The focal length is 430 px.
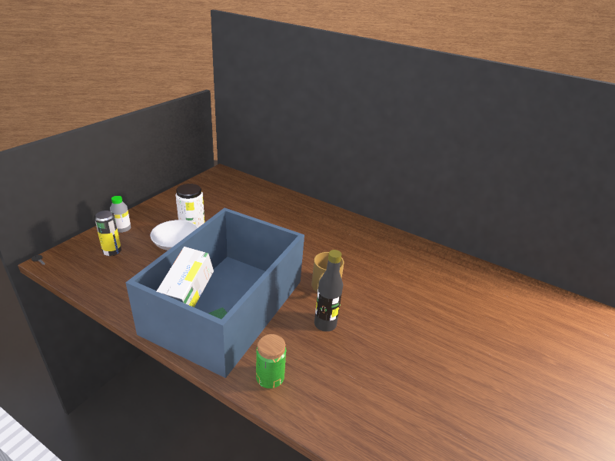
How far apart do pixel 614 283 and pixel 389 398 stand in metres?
0.79

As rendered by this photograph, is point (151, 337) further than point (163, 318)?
Yes

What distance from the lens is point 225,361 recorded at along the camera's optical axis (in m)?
0.93

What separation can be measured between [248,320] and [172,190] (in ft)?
2.74

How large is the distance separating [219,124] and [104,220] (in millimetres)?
711

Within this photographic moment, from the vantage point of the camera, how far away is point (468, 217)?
1374 millimetres

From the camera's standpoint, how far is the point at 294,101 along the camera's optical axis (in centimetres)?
151.5

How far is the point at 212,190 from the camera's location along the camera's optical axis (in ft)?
5.43

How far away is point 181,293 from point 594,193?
1.10 meters

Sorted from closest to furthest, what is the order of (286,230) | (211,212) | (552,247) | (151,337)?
(151,337)
(286,230)
(552,247)
(211,212)

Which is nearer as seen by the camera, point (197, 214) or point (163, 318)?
point (163, 318)

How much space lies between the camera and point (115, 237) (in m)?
1.26

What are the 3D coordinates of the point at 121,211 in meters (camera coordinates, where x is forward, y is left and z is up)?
(1.350, 0.589, 0.060)

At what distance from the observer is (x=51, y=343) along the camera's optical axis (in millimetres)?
1480

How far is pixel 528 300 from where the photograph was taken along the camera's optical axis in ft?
4.14

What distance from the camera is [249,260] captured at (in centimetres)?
128.4

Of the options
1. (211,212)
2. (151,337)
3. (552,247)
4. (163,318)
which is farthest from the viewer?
(211,212)

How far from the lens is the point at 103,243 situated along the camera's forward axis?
1.25 metres

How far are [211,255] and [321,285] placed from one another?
375mm

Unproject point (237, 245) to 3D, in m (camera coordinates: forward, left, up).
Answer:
(1.276, 0.211, -0.045)

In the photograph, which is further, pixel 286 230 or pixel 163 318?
pixel 286 230

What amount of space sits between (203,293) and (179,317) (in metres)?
0.26

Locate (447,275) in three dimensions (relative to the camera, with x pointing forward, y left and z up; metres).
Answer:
(1.332, -0.436, -0.141)
